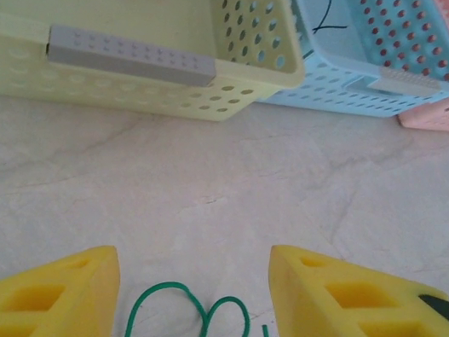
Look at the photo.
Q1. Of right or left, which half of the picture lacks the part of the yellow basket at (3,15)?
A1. right

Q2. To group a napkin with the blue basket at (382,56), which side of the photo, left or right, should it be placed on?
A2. right

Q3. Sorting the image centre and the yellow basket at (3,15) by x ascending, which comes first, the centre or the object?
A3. the object

